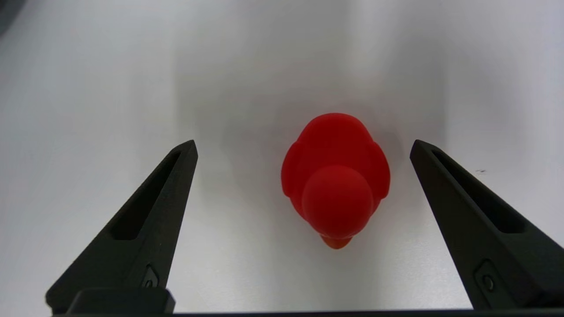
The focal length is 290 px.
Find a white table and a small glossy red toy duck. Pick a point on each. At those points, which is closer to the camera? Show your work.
White table: at (88, 88), depth ≈ 15.7 cm
Small glossy red toy duck: at (335, 178), depth ≈ 10.8 cm
Depths: 10.8 < 15.7
Closer: small glossy red toy duck
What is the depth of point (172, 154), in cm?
10.5
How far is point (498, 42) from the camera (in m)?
0.133
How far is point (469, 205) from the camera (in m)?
0.083
